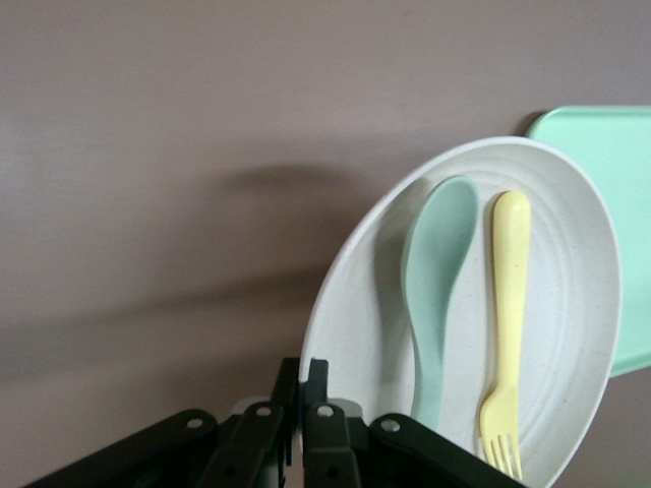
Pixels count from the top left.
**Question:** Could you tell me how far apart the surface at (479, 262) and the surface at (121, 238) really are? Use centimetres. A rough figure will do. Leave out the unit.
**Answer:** 20

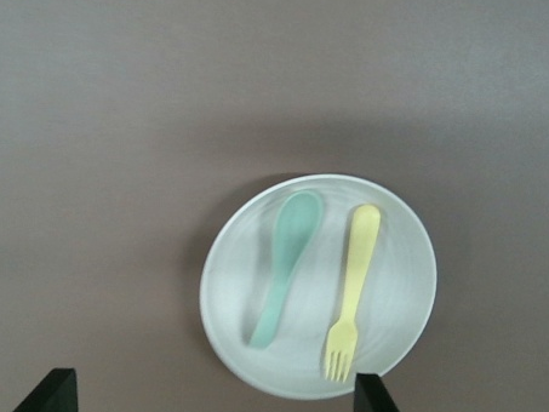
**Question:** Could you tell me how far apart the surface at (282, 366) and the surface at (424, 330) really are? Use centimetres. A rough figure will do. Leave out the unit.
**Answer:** 14

